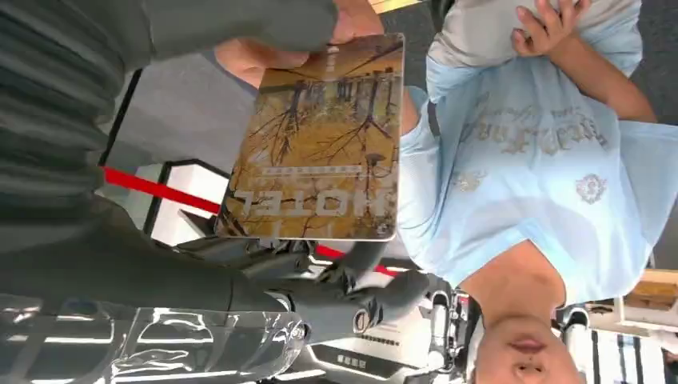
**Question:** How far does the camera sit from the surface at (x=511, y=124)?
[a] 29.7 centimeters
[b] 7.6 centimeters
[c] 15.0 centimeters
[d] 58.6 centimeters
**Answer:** [d]

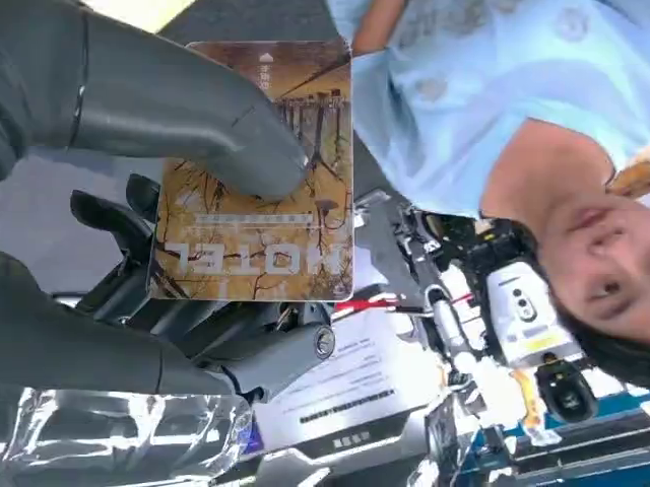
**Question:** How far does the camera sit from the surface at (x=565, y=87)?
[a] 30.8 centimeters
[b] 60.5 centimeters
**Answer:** [b]

